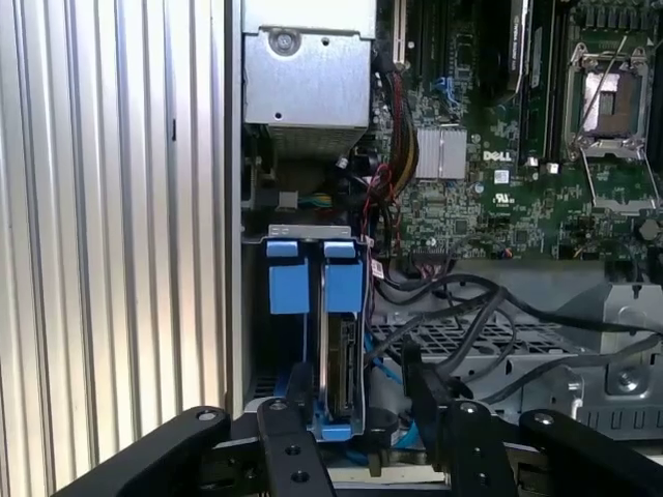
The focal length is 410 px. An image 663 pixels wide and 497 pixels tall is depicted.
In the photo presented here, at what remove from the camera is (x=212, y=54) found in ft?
1.17

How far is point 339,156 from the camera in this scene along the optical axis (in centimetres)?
31.4

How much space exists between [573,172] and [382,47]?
207 mm

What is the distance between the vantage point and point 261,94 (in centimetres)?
20.2

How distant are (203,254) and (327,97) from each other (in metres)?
0.22

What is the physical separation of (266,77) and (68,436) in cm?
37.0

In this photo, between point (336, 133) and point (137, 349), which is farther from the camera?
point (137, 349)

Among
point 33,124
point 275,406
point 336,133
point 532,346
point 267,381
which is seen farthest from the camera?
point 33,124

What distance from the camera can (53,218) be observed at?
35.4 cm

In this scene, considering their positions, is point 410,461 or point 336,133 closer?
point 410,461

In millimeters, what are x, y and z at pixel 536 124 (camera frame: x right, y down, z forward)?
(174, -109, 344)

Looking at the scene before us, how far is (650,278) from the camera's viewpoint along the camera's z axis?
38.9 centimetres

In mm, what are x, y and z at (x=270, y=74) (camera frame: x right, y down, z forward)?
(-30, -89, 202)

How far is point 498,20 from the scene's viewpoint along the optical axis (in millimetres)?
307

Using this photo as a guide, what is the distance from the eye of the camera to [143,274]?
36.9 cm

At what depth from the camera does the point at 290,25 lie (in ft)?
0.65

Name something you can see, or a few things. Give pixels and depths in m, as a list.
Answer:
- disk [340, 357]: 0.234 m
- perforated grey cage [518, 343]: 0.325 m

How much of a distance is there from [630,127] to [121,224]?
46.8cm
